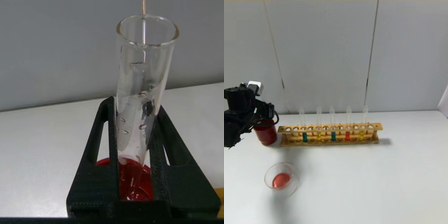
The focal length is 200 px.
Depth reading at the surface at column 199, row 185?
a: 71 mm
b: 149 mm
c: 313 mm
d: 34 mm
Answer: a
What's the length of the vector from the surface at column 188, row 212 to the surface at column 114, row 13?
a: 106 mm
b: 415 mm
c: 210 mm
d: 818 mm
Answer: c
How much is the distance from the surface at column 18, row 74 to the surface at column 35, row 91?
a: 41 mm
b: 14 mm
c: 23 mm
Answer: a
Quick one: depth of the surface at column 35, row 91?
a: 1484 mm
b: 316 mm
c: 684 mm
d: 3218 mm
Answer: b
